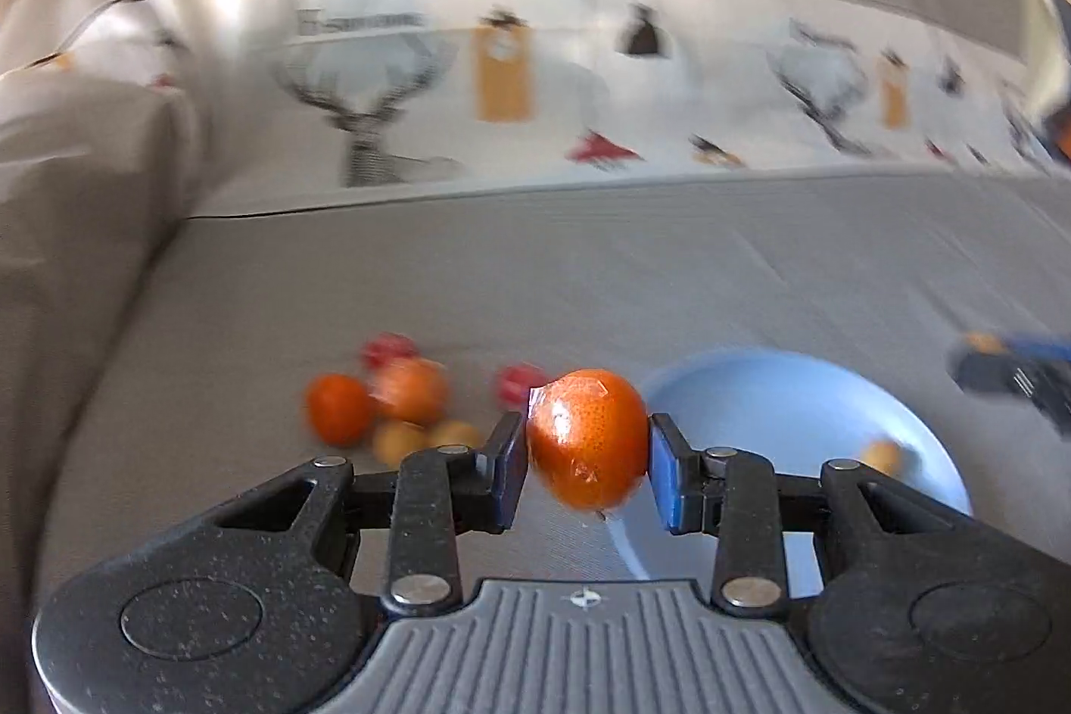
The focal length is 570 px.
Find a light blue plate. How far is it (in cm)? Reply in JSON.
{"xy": [792, 408], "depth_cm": 31.9}
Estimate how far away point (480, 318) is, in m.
0.38
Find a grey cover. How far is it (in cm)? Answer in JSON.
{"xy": [527, 678], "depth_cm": 4.8}
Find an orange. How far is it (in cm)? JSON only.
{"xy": [586, 428], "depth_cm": 13.6}
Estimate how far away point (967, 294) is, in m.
0.46
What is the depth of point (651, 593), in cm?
6.2
